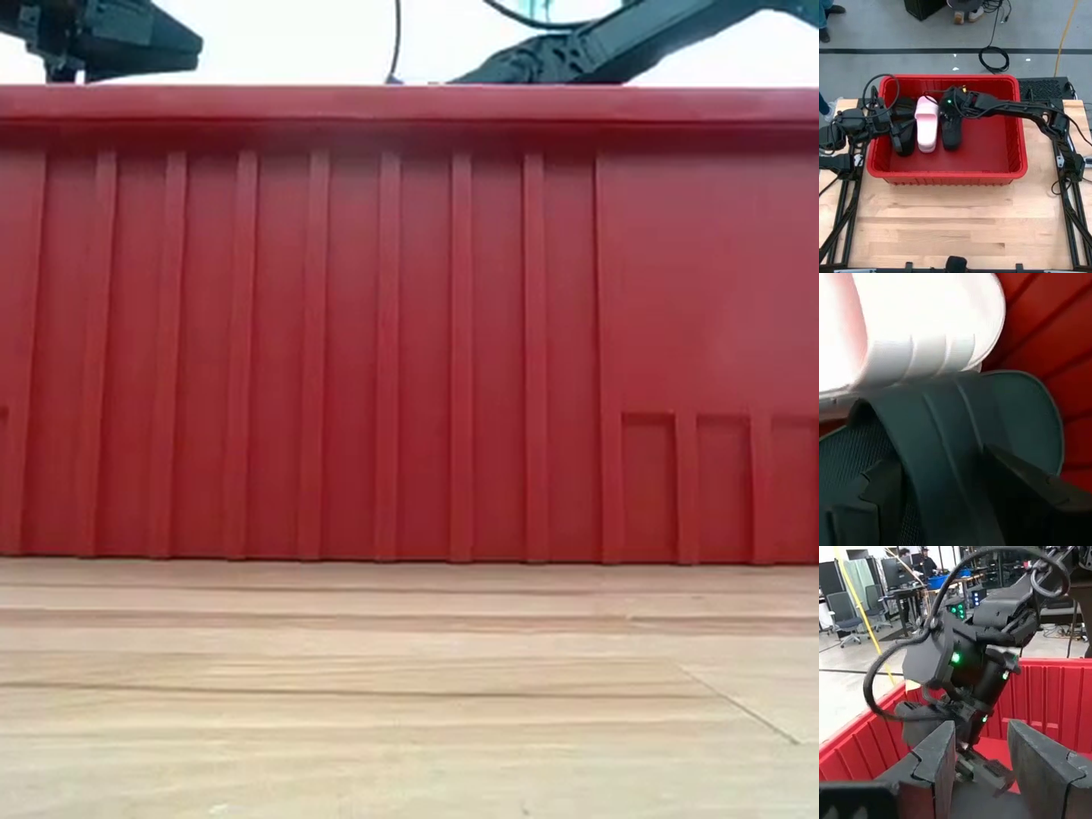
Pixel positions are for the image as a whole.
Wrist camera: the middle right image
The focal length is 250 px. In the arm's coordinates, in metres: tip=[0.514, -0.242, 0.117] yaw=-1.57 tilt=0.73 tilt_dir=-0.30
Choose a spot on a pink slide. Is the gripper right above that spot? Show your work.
Pink slide: at (830, 334)
Spot straight below the gripper: (945, 451)
Gap right in the picture ~ -0.057 m
Gap up in the picture ~ 0.064 m
Picture right, in the arm's axes = (cos(yaw), sin(yaw)) = (cos(-1.57), sin(-1.57)) = (0.001, -1.000)
Picture up, in the arm's axes = (-sin(yaw), cos(yaw)) = (1.000, 0.001)
Move = gap right * picture right + gap up * picture up = -0.057 * (0.001, -1.000) + 0.064 * (1.000, 0.001) = (0.064, 0.057) m
New position = tip + move = (0.514, -0.242) + (0.064, 0.057) = (0.578, -0.185) m
Length of the move = sqrt(0.064**2 + 0.057**2) = 0.086 m
Lined up (within 0.02 m)? 0.086 >= 0.02, so no
